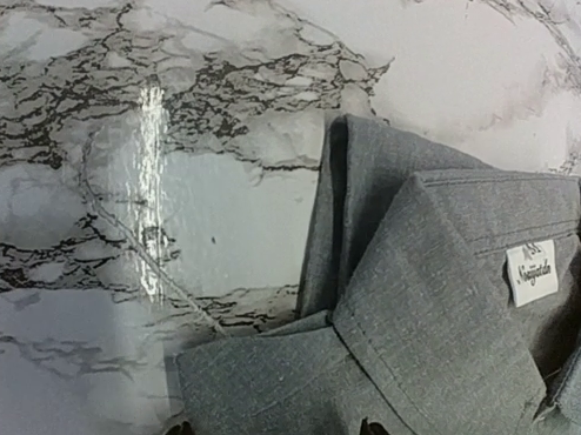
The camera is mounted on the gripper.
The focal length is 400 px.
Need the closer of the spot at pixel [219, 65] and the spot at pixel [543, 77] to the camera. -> The spot at pixel [219, 65]
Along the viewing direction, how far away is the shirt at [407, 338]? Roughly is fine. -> 0.11 meters
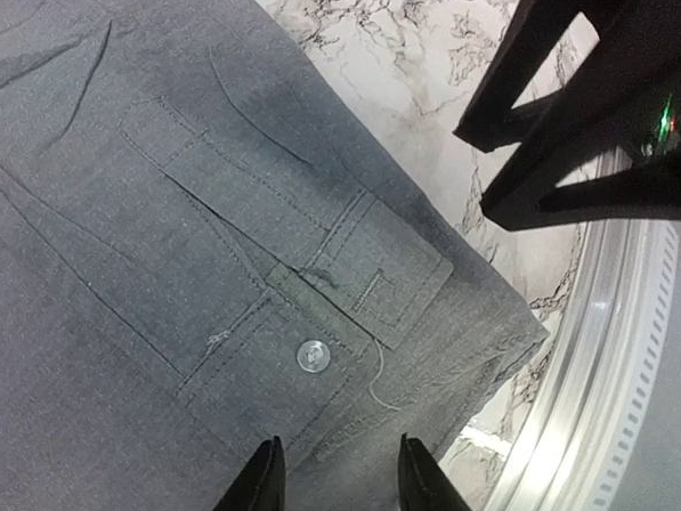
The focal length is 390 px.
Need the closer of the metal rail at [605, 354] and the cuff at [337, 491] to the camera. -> The cuff
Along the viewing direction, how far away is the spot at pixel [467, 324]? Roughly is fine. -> 0.15 meters
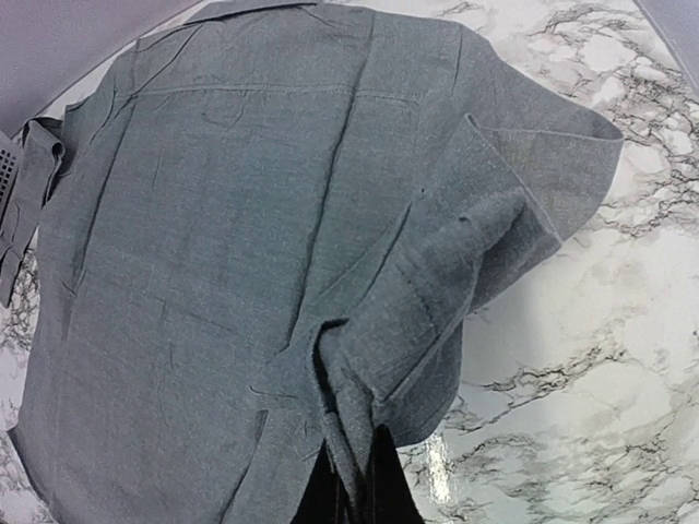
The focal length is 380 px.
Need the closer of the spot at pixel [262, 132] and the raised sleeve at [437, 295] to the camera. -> The raised sleeve at [437, 295]
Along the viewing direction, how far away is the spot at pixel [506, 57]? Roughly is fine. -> 0.26 meters
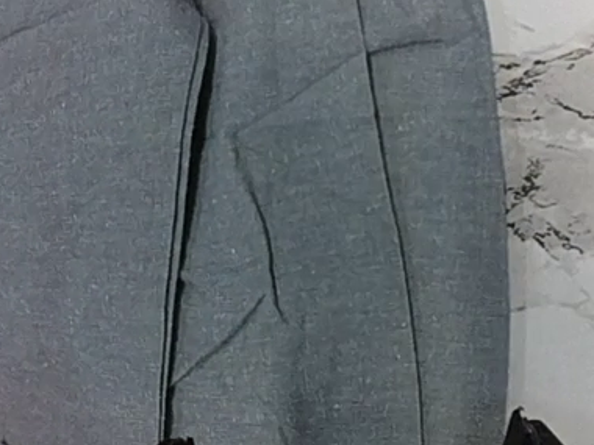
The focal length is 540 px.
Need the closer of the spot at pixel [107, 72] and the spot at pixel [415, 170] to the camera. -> The spot at pixel [415, 170]
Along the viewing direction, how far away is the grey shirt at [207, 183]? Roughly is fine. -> 0.16 meters
